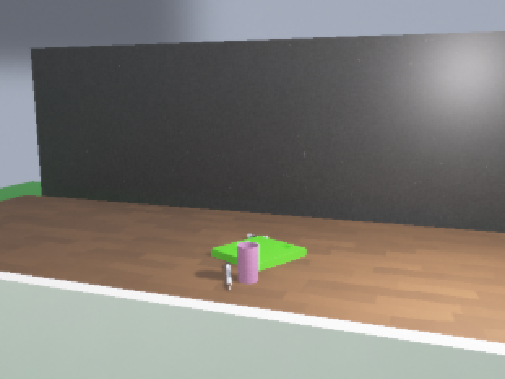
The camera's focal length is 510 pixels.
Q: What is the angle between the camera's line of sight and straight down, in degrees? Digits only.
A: 80
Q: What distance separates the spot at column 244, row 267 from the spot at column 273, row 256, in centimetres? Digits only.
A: 14
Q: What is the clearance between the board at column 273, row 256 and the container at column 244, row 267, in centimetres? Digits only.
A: 3
